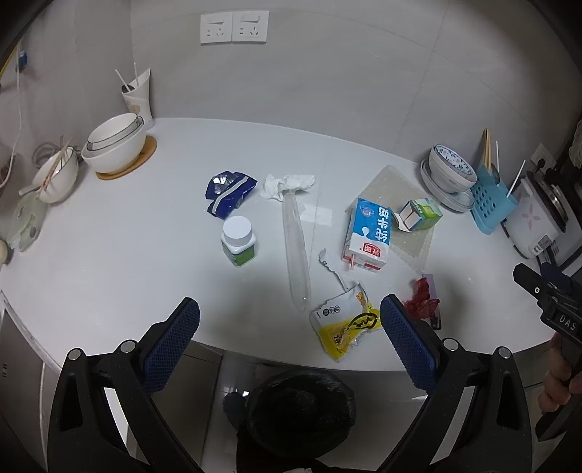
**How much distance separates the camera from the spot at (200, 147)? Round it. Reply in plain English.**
Looking through the camera, the spot at (200, 147) is about 47 centimetres away.

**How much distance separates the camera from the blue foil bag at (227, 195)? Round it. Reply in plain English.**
Looking through the camera, the blue foil bag at (227, 195) is about 36 centimetres away.

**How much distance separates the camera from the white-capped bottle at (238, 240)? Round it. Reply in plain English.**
Looking through the camera, the white-capped bottle at (238, 240) is about 27 centimetres away.

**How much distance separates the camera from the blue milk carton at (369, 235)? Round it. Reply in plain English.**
Looking through the camera, the blue milk carton at (369, 235) is about 33 centimetres away.

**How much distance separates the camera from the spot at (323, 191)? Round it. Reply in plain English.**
Looking through the camera, the spot at (323, 191) is about 43 centimetres away.

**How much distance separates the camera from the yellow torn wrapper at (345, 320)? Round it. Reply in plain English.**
Looking through the camera, the yellow torn wrapper at (345, 320) is about 28 centimetres away.

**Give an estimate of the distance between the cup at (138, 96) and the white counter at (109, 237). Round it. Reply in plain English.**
distance from the cup at (138, 96) to the white counter at (109, 237) is roughly 41 centimetres

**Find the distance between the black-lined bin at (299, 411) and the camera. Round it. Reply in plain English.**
The range from the camera to the black-lined bin at (299, 411) is 62 centimetres.

